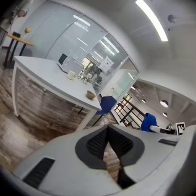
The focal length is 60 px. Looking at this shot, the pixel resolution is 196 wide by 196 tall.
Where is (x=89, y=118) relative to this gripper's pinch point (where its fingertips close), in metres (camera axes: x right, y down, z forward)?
(-0.113, 0.166, 0.496)

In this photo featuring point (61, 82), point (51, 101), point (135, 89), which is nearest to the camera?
point (61, 82)

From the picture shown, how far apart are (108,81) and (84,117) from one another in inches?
55.88

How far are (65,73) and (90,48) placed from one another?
4.104 ft

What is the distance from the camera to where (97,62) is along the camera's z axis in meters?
1.605

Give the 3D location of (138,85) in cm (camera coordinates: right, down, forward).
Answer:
(326.3, -104.8, 394.0)

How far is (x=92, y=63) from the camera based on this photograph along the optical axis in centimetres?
159.8

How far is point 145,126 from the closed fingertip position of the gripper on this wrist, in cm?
22.0

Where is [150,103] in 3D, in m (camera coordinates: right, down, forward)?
(3.997, 0.463, 3.345)

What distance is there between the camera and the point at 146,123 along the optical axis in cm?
19.6

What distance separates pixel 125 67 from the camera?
201.4 cm

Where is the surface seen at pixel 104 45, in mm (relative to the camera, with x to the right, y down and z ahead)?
(144, -1590, 1374)

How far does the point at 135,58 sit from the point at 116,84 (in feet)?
4.711

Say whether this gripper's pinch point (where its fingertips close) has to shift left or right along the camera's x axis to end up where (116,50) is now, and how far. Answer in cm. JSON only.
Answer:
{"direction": "right", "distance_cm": 54.8}

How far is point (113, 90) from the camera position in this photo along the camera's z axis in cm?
285.9

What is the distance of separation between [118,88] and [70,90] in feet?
8.166

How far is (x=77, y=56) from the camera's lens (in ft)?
4.563

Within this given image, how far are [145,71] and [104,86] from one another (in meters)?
2.192

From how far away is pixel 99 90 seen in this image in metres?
2.089

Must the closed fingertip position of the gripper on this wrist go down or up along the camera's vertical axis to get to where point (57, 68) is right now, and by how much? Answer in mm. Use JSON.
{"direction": "up", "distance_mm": 462}

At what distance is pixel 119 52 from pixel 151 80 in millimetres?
1739

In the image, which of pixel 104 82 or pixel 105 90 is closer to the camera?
pixel 104 82

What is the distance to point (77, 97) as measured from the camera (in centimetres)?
46.2

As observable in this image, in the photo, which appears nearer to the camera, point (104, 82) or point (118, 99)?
point (104, 82)

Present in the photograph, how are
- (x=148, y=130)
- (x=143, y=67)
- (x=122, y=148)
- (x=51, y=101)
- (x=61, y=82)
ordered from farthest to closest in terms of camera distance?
(x=143, y=67)
(x=51, y=101)
(x=61, y=82)
(x=148, y=130)
(x=122, y=148)

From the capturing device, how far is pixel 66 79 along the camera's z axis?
61.3cm

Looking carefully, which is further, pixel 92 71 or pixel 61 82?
pixel 92 71
